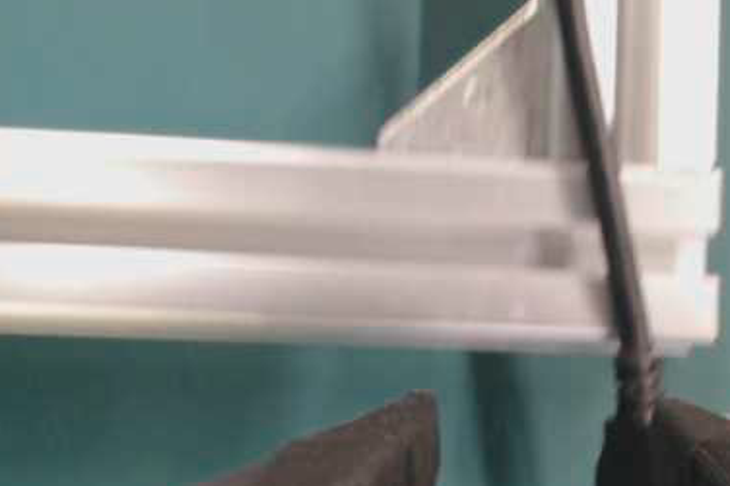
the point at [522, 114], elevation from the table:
24 mm
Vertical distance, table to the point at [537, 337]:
29 mm
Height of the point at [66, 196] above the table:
29 mm
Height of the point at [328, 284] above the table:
29 mm
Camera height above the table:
239 mm
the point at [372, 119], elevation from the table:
0 mm
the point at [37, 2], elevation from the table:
0 mm
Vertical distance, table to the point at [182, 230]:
27 mm
